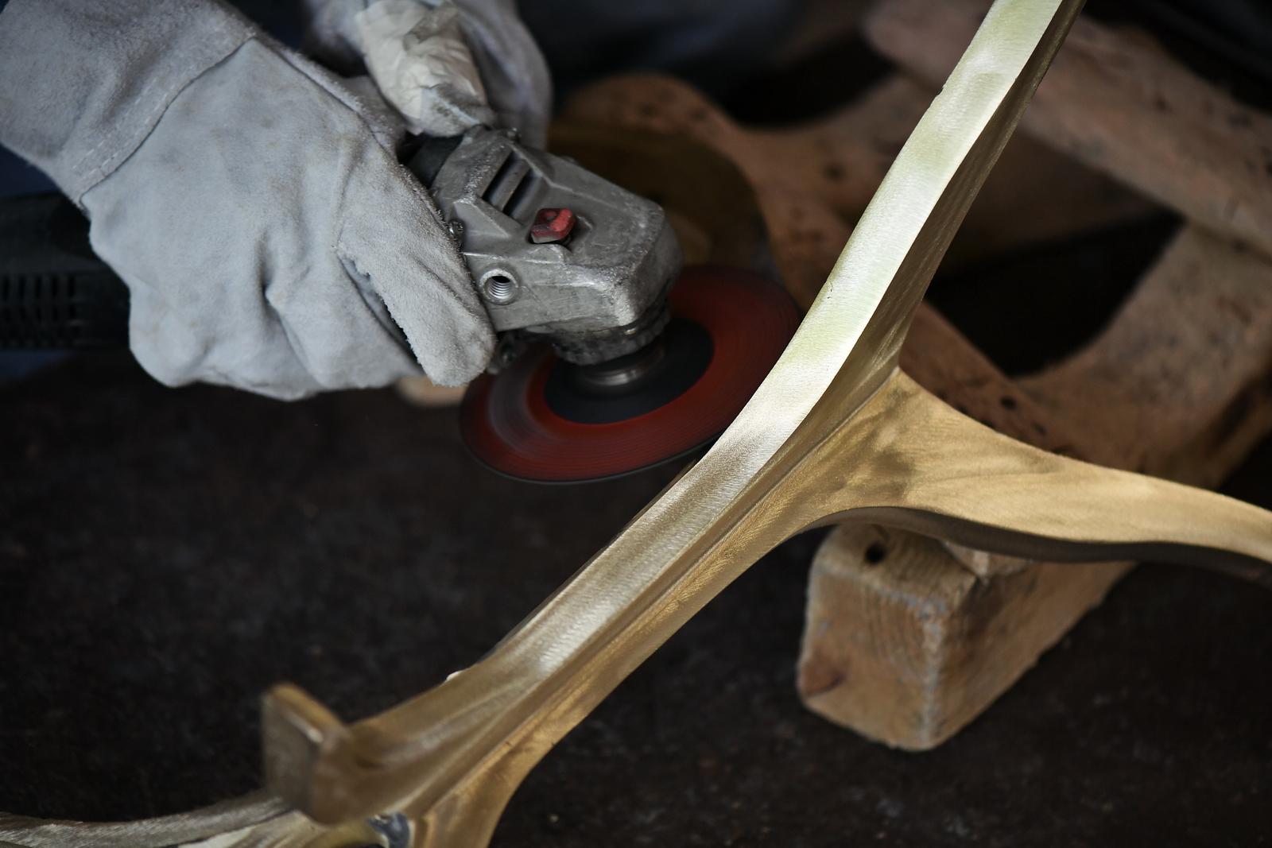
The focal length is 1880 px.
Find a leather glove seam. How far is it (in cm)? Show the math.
Pixel: (156, 114)
Opposite edges: (71, 199), (242, 23)
Size in pixels = √((242 − 71)² + (199 − 23)²) = 245 px
Actual size ≈ 8.1 cm
Depth = focal length × actual size ÷ size in pixels = 1880 × 8.1 ÷ 245 = 62.2 cm
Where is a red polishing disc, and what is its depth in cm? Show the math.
Pixel: (673, 427)
Opposite edges: (480, 458), (798, 315)
Size in pixels = √((798 − 480)² + (458 − 315)²) = 349 px
Actual size ≈ 12.5 cm
Depth = focal length × actual size ÷ size in pixels = 1880 × 12.5 ÷ 349 = 67.3 cm
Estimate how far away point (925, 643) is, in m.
0.684
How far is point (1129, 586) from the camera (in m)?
0.776
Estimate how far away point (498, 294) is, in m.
0.626
